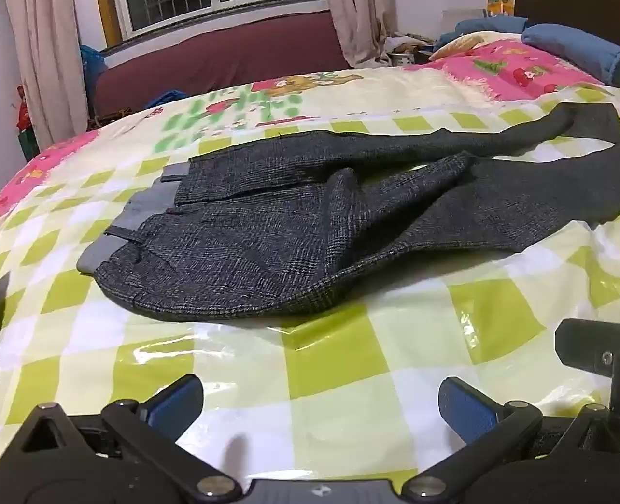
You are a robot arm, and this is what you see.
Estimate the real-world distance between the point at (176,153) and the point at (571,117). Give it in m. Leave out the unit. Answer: 0.716
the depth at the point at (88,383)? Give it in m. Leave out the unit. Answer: 0.189
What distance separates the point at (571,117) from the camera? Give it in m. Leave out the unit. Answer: 0.510
